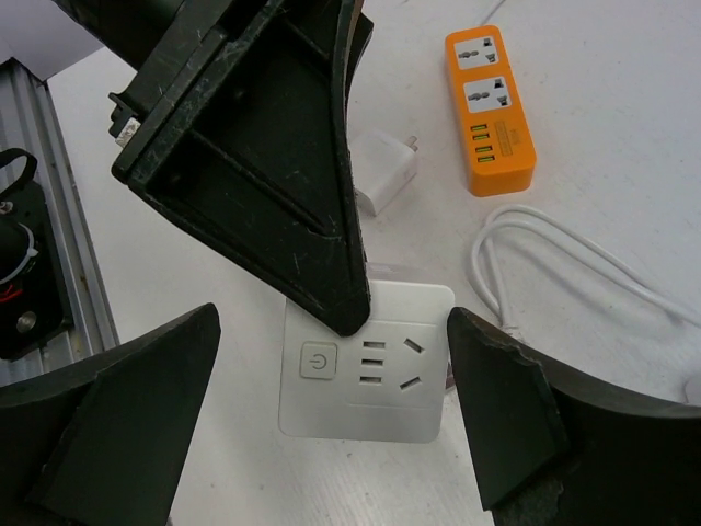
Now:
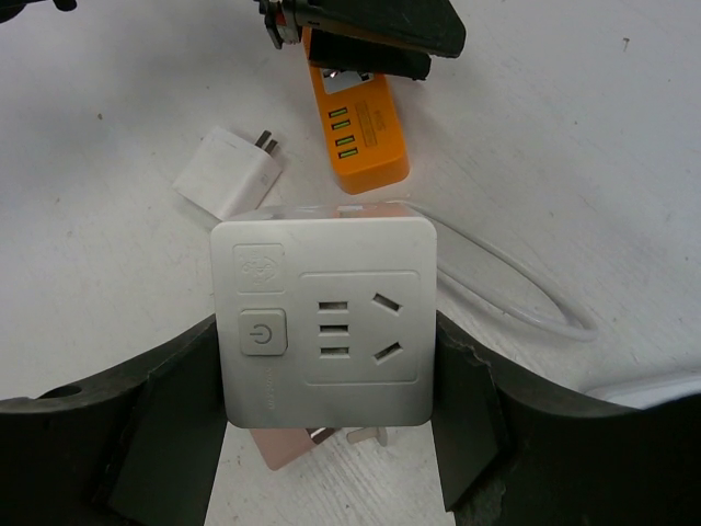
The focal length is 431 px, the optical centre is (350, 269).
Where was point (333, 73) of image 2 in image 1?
[476, 98]
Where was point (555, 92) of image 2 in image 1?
[664, 135]
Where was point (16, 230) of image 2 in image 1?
hidden
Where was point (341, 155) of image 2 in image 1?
[479, 159]
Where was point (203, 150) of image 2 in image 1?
[359, 144]
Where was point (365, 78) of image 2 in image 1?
[504, 104]
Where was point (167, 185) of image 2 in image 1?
hidden
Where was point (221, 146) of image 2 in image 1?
[375, 142]
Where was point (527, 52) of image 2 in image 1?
[639, 102]
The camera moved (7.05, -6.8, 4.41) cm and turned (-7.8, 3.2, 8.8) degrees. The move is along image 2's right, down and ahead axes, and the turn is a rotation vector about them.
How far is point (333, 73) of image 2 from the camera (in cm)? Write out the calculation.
Same point in image 1: (476, 98)
Lens distortion: small
Corrected for the turn = (476, 98) rotated by (7.8, -3.2, -8.8) degrees = (424, 12)
Disparity in x = 424 - 333 = 91 px
Pixels from centre = 424 - 350 = 74 px
Depth = (focal length · move right - pixels from centre · move ahead) / disparity = (431 · 7.05 - 74 · 4.41) / 91 = (3038.55 - 326.34) / 91 = 2712.21 / 91 = 29.8 cm
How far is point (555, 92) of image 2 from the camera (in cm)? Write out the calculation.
Same point in image 1: (664, 135)
Lens distortion: small
Corrected for the turn = (664, 135) rotated by (7.8, -3.2, -8.8) degrees = (617, 27)
Disparity in y = 27 - 92 = -65 px
Pixels from centre = 27 - 269 = -242 px
Depth = (focal length · move down - pixels from centre · move ahead) / disparity = (431 · (-6.8) - (-242) · 4.41) / (-65) = (-2930.8 - (-1067.22)) / (-65) = -1863.58 / (-65) = 28.7 cm
